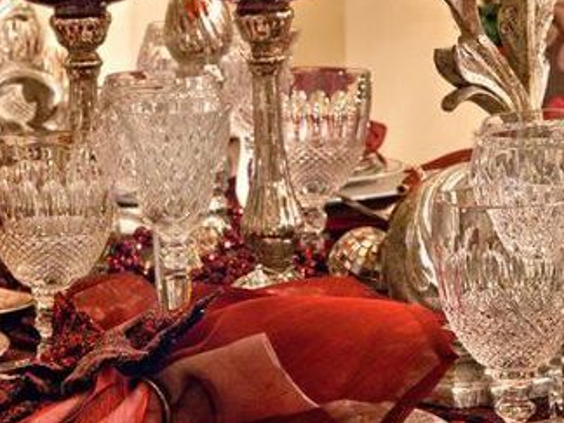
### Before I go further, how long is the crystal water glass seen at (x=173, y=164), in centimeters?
16 centimetres or so.

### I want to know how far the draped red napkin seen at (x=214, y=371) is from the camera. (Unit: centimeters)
250 centimetres or so.

